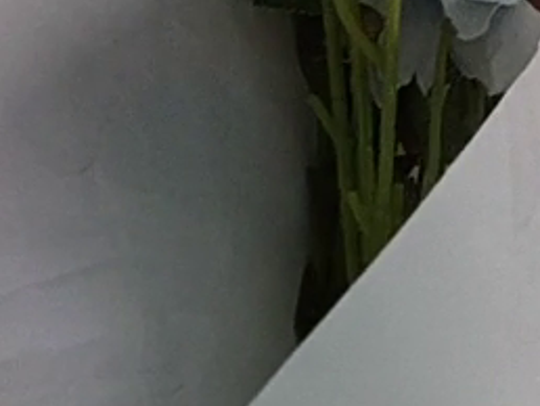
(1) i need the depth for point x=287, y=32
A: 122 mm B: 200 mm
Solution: B
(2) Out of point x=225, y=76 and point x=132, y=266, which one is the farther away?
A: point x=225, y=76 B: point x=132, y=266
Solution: A
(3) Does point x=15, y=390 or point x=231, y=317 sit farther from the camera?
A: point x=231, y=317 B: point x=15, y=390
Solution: A
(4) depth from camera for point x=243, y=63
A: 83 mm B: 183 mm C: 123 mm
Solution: B
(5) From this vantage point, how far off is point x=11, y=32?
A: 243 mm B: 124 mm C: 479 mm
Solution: B
